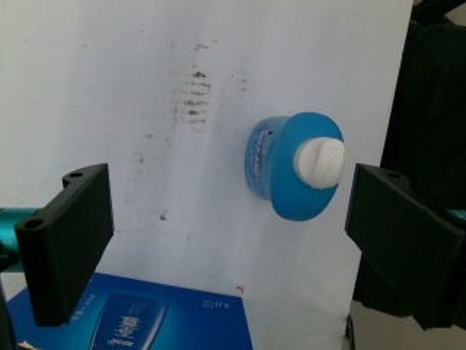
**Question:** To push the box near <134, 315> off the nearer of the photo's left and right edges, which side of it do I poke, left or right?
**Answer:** right

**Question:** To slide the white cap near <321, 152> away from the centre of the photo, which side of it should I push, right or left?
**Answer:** left

